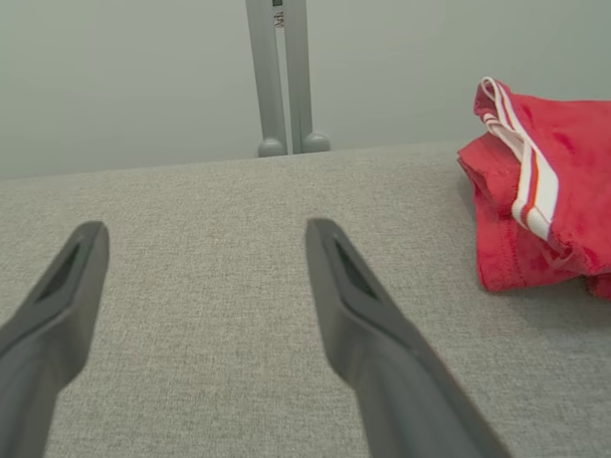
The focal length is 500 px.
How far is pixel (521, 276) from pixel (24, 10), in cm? Looks like 69.8 centimetres.
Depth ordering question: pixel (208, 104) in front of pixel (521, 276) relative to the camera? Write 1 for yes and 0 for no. 0
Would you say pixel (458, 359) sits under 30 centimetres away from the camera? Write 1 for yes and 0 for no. 1
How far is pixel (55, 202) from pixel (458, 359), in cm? approx 32.8 centimetres
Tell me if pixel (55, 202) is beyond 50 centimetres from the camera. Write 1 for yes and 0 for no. 0
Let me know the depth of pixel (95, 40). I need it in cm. That's 65.9 centimetres.
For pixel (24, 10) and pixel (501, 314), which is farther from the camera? Pixel (24, 10) is deeper.
